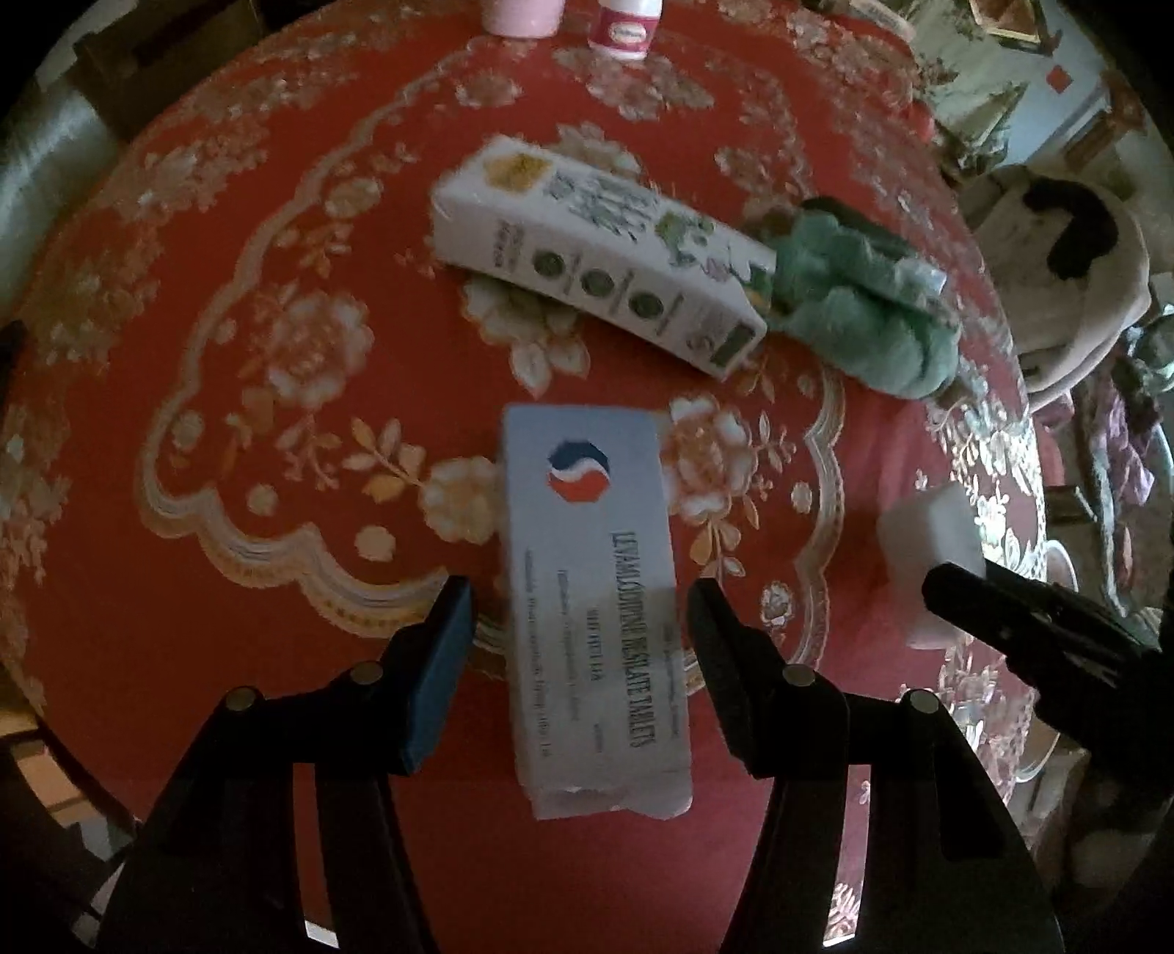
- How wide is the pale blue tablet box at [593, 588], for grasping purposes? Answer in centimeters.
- 4.6 cm
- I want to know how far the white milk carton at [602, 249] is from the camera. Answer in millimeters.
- 126 mm
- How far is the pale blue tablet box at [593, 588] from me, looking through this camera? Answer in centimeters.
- 11.7 cm
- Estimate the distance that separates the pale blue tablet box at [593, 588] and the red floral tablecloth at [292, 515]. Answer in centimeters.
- 9.8 cm
